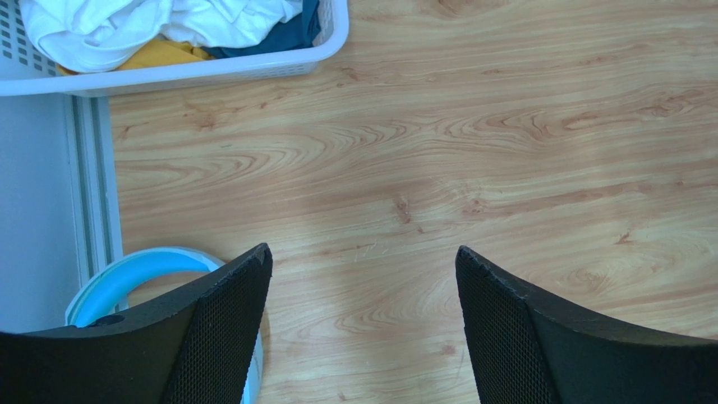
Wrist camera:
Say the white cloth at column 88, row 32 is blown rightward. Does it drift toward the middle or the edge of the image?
the middle
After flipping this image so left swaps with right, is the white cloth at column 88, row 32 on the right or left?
right
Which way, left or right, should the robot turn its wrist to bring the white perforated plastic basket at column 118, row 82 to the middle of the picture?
left
